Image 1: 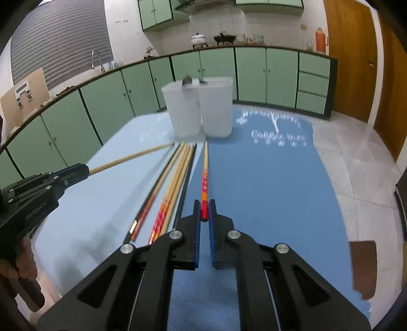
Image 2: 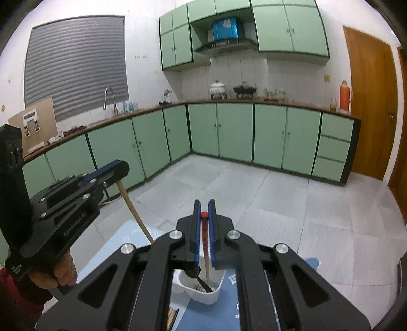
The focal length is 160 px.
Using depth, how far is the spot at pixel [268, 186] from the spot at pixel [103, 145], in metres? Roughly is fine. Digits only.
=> 1.64
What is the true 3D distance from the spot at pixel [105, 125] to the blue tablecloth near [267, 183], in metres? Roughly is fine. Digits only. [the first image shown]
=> 1.60
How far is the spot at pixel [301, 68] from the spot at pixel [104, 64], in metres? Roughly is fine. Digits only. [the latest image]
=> 2.51
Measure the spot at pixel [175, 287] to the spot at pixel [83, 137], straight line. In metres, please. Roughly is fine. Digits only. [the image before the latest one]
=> 1.54
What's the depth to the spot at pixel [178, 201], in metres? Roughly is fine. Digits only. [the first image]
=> 0.22
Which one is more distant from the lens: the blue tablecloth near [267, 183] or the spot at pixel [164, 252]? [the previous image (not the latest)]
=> blue tablecloth near [267, 183]
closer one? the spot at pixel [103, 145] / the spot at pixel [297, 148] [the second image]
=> spot at pixel [103, 145]
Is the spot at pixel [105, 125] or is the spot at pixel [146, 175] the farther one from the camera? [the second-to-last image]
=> spot at pixel [105, 125]
